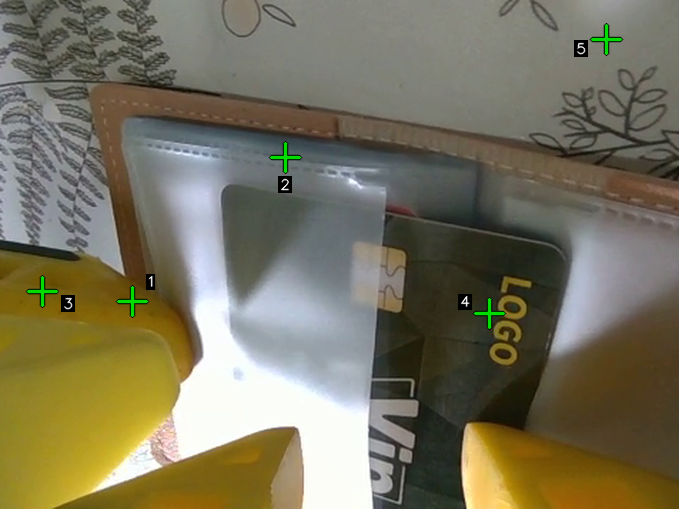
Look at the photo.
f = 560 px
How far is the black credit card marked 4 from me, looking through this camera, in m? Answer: 0.085 m
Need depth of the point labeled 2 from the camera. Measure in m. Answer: 0.095 m
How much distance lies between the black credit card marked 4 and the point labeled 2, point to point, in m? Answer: 0.042 m
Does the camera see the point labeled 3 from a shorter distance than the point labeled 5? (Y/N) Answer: N
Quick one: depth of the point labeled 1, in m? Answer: 0.117 m
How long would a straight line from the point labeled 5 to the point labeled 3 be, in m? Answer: 0.108 m
